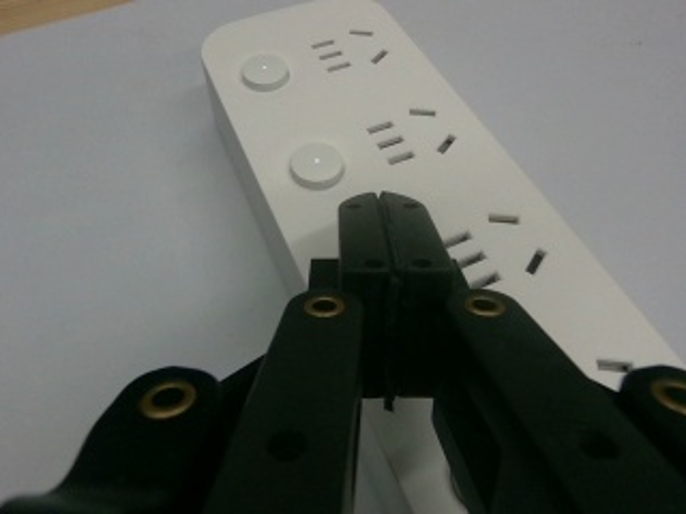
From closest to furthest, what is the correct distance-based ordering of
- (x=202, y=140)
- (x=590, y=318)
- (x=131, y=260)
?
(x=590, y=318)
(x=131, y=260)
(x=202, y=140)

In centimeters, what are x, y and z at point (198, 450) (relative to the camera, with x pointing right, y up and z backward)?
(-1.7, -2.2, -5.3)

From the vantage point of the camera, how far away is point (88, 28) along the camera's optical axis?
21.0 cm

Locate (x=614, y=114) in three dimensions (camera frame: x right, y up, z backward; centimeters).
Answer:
(11.0, 5.8, -18.7)

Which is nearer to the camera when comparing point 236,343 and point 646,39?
point 236,343

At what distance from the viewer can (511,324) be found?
71 mm

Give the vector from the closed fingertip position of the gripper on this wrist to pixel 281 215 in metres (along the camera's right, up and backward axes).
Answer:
(-0.026, 0.013, -0.008)

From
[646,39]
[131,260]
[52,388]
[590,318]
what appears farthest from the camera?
[646,39]

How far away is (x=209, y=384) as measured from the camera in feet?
0.21

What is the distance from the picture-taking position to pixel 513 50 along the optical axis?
0.678 ft

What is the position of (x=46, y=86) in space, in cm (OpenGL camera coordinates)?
(-12.2, 7.0, -19.1)

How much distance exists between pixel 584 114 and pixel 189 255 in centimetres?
16.2

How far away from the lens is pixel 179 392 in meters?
0.06

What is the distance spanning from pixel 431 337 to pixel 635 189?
13.1cm

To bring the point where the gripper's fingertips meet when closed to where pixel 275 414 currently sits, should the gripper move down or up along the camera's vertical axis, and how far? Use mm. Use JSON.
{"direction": "down", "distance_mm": 17}

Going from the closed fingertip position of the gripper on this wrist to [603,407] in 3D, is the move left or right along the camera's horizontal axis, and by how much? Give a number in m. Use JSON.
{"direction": "right", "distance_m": 0.021}

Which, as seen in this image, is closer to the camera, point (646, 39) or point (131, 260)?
point (131, 260)

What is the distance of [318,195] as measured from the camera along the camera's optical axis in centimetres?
12.2

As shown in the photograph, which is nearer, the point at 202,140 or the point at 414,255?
the point at 414,255

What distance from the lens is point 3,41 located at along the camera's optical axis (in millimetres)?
206

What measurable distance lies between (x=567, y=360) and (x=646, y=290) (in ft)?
0.35

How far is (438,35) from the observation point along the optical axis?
0.21 meters

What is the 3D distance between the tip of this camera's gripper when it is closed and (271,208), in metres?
0.03

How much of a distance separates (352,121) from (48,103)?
5.22 inches

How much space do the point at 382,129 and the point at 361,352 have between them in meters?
0.09

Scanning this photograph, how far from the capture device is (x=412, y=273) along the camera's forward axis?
0.254 ft

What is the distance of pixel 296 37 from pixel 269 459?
0.14 meters
